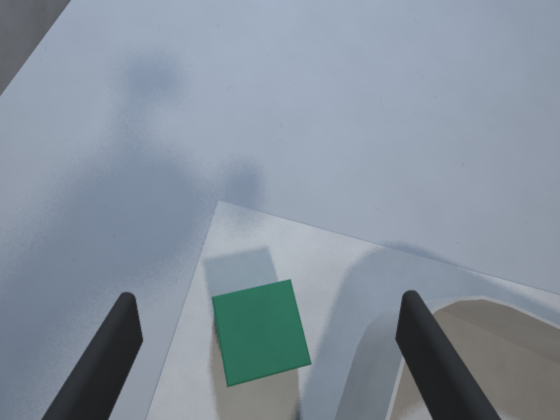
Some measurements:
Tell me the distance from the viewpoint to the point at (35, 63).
29.5 cm
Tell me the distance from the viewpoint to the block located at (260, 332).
20.3 cm
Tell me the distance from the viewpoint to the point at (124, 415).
22.5 cm
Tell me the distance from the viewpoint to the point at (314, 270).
27.0 cm
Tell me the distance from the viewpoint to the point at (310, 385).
24.4 cm
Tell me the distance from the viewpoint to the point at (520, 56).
37.6 cm
